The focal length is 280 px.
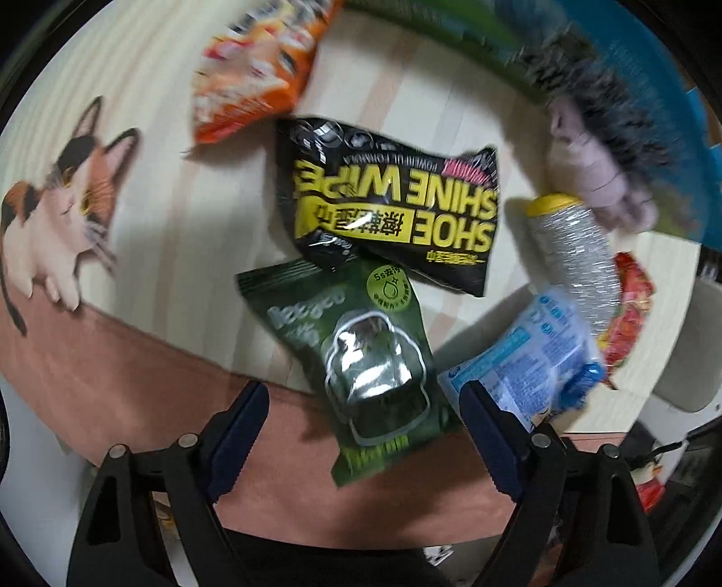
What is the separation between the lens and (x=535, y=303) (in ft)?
0.450

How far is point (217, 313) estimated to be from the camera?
140 mm

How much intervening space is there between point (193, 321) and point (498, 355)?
0.558ft

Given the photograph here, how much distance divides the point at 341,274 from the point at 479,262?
0.068 meters

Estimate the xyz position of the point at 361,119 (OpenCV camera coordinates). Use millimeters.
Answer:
(-1, -95, 118)

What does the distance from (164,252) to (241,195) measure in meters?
0.056

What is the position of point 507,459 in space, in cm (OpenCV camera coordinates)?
(4.4, 4.6, 6.7)

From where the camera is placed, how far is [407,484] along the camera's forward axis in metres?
0.205

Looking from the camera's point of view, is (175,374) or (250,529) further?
(250,529)

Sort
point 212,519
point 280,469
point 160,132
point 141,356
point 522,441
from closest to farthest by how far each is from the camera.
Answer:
point 212,519, point 522,441, point 160,132, point 141,356, point 280,469

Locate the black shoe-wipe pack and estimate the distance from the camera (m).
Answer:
[396,203], 0.110 m

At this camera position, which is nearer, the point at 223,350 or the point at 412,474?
the point at 223,350

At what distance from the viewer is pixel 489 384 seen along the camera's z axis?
0.423ft

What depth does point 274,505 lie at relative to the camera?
19.8 cm

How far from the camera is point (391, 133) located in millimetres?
122

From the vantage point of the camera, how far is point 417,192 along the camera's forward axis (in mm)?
110

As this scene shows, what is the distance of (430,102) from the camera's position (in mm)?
118

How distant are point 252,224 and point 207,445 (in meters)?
0.105

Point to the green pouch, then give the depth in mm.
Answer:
(361, 365), 127 mm
